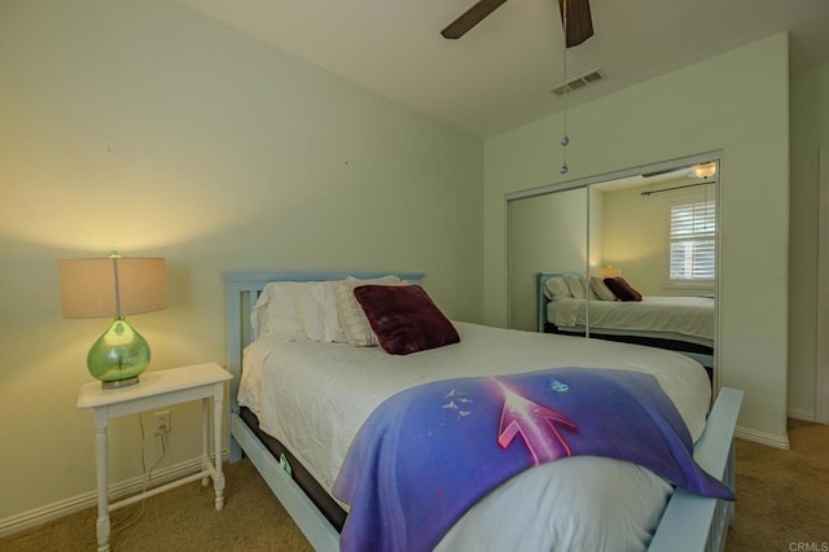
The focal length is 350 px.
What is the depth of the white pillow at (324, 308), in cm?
198.0
